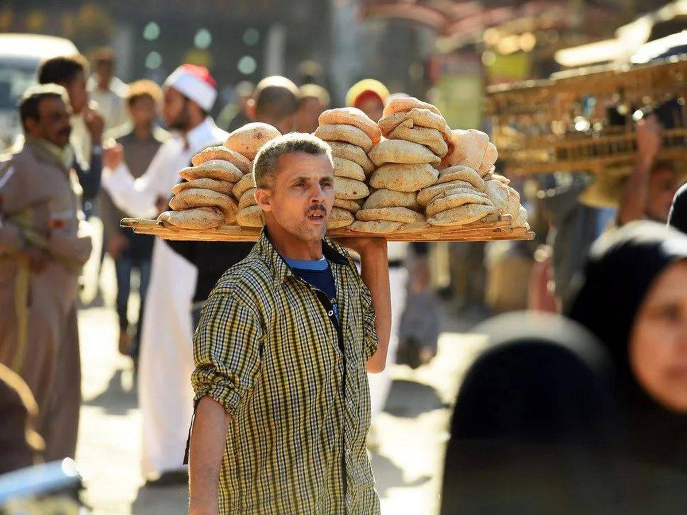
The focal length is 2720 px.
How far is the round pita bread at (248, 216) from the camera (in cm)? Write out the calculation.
Opposite edges: (235, 217), (264, 217)
Physical size ≈ 8.3 cm
Apparent size = 264 - 235 = 29 px
Distance = focal length × physical size / apparent size = 2720 × 8.3 / 29 = 778.5 cm
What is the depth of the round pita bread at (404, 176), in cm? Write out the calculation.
Opposite edges: (369, 178), (437, 177)
Physical size ≈ 20.3 cm
Apparent size = √((437 - 369)² + (178 - 177)²) = 68 px
Distance = focal length × physical size / apparent size = 2720 × 20.3 / 68 = 812.0 cm
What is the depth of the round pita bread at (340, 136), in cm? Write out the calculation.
Opposite edges: (316, 129), (373, 144)
Physical size ≈ 18.2 cm
Apparent size = √((373 - 316)² + (144 - 129)²) = 59 px
Distance = focal length × physical size / apparent size = 2720 × 18.2 / 59 = 839.1 cm
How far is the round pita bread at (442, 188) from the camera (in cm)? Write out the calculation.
Opposite edges: (416, 202), (470, 183)
Physical size ≈ 16.9 cm
Apparent size = √((470 - 416)² + (202 - 183)²) = 57 px
Distance = focal length × physical size / apparent size = 2720 × 16.9 / 57 = 806.5 cm
